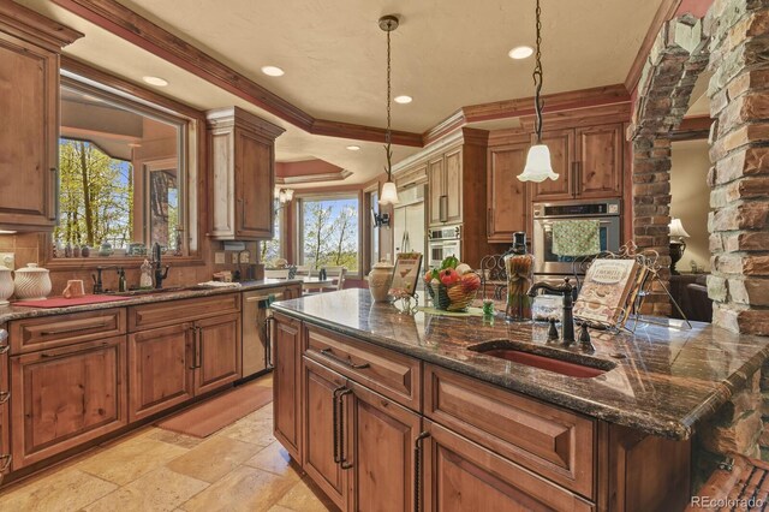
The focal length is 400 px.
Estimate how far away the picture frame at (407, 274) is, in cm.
210.7
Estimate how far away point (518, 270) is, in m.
1.59
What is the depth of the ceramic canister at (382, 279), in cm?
213.9
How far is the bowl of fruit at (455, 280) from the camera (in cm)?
180.5
